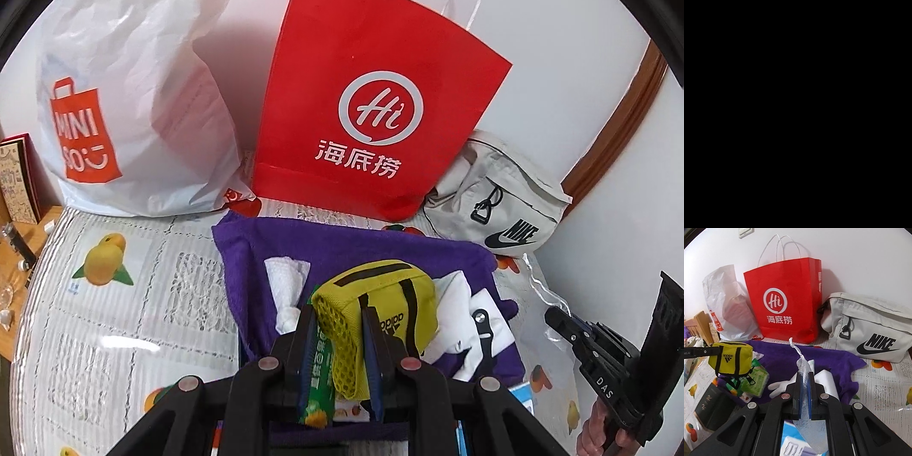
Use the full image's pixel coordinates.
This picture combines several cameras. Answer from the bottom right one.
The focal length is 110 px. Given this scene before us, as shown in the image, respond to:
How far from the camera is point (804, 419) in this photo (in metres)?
0.09

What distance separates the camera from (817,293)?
0.972ft

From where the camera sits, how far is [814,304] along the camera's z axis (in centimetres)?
29.2

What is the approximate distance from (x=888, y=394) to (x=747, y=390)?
366 mm

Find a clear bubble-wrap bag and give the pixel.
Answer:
[802, 366]

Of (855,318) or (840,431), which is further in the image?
(855,318)

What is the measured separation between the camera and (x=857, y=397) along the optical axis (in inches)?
8.23

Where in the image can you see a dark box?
(713,405)

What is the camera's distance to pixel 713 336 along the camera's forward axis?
746 mm

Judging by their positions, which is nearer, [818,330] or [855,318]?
[855,318]

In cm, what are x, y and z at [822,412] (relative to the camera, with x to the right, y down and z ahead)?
(1.6, 4.7, 6.0)

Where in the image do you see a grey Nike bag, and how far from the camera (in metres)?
(873, 326), 0.231 metres

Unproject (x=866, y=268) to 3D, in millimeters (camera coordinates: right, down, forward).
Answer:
(223, -253, 247)

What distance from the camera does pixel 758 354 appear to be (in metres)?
0.34

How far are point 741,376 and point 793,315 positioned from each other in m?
0.22

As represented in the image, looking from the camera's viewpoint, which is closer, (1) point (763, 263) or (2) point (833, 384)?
(2) point (833, 384)

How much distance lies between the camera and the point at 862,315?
238 millimetres

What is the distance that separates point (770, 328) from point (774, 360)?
0.13 meters

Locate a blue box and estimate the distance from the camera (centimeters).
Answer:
(788, 438), 11.9 centimeters

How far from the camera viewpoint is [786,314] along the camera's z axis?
0.32 m

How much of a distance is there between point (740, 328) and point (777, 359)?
0.21m
